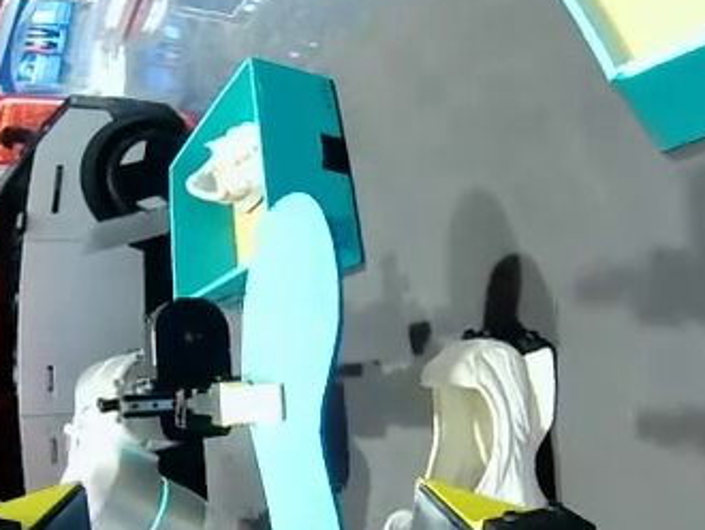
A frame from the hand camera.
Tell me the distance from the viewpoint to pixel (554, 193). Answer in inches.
15.5
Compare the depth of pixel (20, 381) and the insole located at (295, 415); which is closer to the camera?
insole located at (295, 415)
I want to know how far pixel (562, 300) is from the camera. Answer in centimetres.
38.3
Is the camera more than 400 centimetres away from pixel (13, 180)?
Nope.
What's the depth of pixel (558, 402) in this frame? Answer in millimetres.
375
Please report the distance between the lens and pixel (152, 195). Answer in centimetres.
281.6
